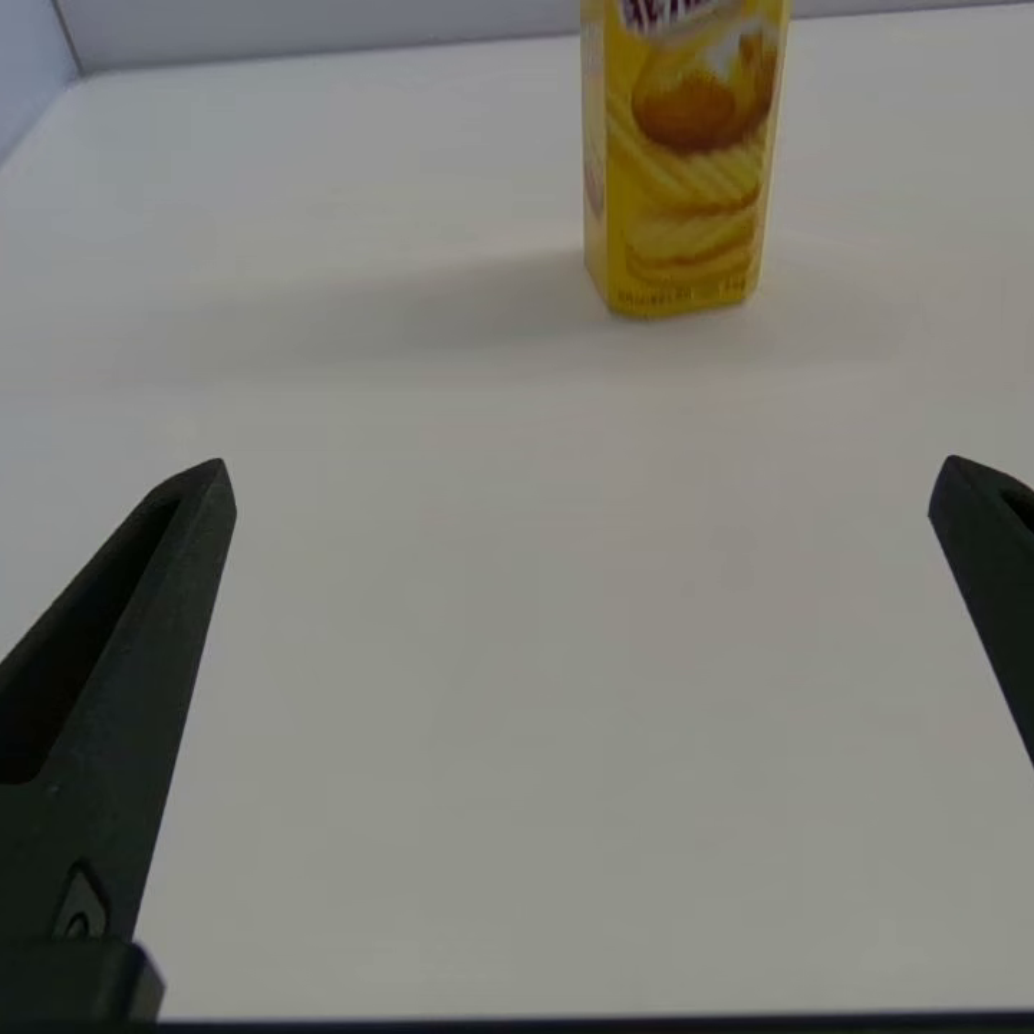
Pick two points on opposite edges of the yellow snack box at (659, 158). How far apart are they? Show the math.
Actual size: about 6.3 cm
Endpoints: (585, 158), (770, 158)
Size in pixels = 770 - 585 = 185 px
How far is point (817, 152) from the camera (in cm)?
44.1
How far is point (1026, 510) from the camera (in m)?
0.105
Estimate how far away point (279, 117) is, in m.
0.516
